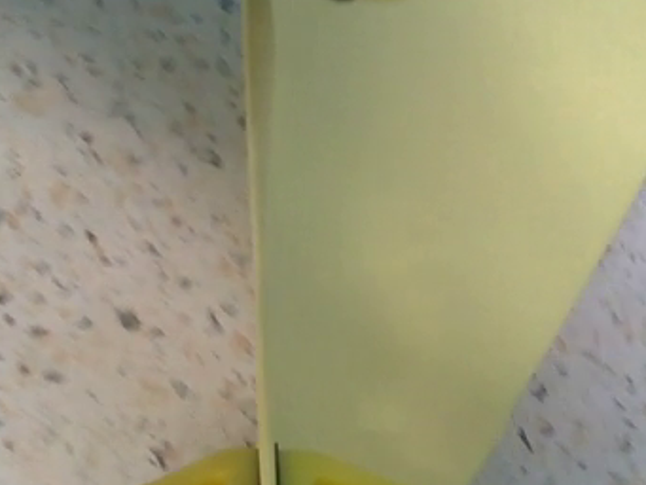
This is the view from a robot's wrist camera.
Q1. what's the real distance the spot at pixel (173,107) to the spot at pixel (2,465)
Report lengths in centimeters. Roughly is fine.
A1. 7 centimeters

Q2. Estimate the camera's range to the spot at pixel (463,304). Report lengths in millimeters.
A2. 151 millimeters

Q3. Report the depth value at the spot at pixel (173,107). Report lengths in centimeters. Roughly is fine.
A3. 15 centimeters

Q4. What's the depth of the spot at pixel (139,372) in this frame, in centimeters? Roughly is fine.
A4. 13 centimeters

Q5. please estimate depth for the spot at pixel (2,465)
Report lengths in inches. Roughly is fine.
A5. 5 inches

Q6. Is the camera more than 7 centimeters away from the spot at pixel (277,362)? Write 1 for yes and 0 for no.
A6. 1

